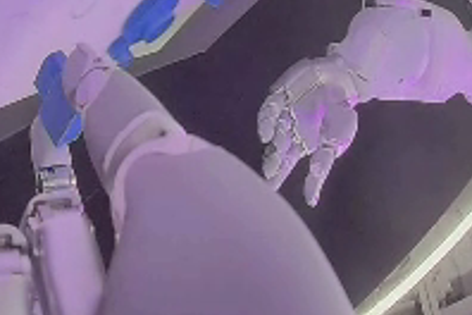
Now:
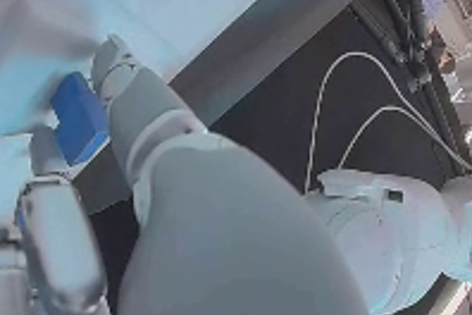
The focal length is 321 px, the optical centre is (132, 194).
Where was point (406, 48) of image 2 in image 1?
out of view
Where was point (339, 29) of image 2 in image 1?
out of view
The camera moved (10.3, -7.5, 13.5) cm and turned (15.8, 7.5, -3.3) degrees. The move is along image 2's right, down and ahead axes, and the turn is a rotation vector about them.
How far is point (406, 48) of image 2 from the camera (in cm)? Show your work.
In image 1: out of view, so can't triangulate
Depth by eye ≈ 49.6 cm
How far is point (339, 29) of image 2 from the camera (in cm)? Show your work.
In image 1: out of view, so can't triangulate
Depth by eye ≈ 56.6 cm
